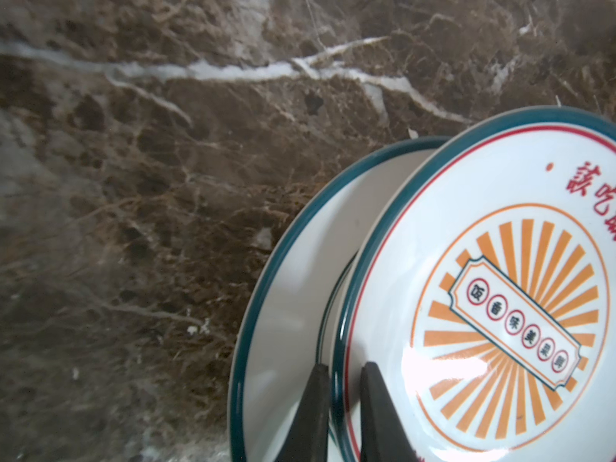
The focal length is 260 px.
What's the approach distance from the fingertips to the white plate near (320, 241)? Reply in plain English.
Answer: 2.3 centimeters forward.
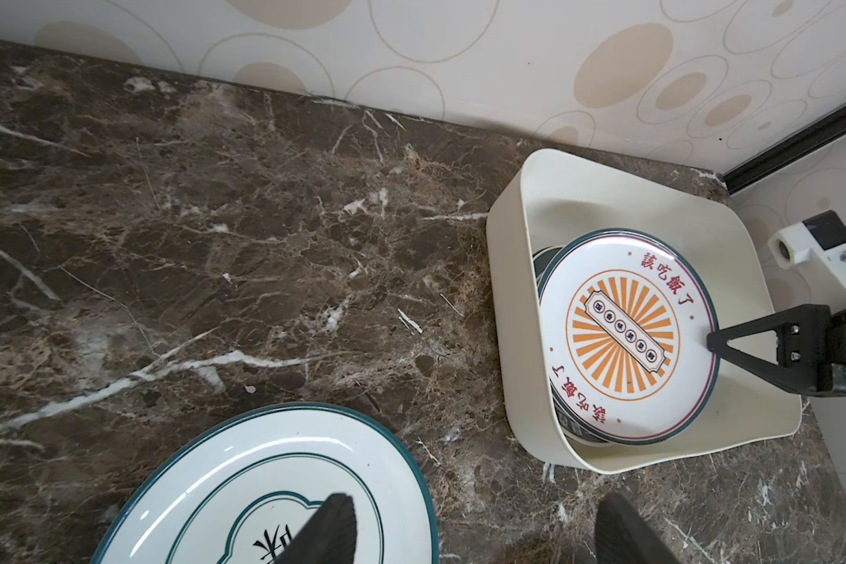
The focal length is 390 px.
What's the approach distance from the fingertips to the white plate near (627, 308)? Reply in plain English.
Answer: 25.4 centimeters forward.
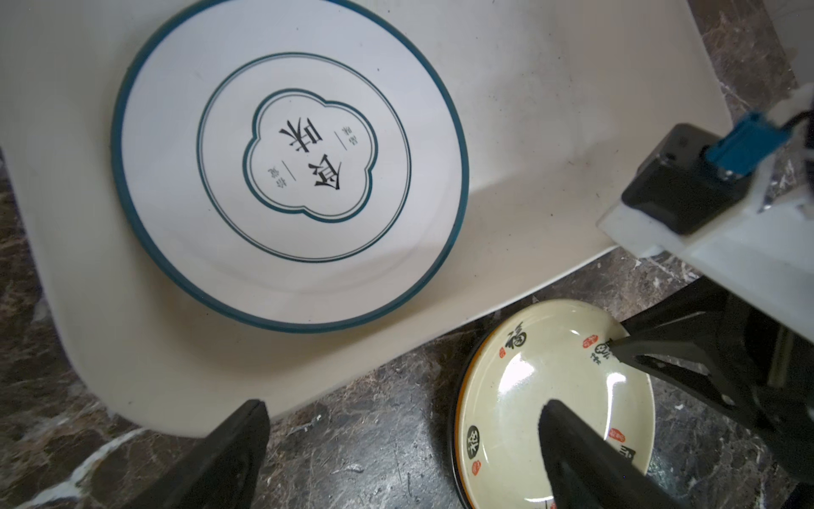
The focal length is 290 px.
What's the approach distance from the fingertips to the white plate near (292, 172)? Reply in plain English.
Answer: 10.1 centimeters forward.
